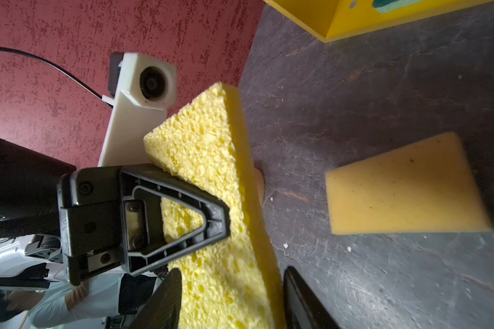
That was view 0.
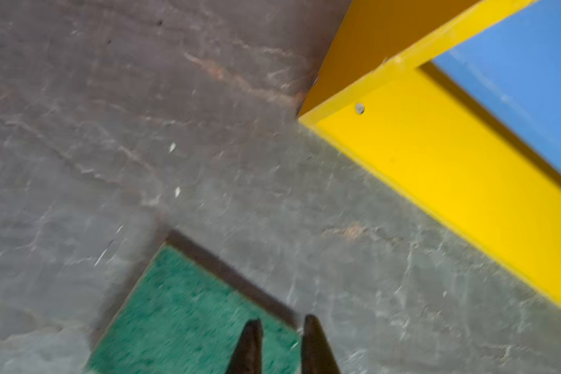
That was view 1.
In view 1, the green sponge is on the left.
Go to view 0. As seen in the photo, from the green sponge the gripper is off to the left.
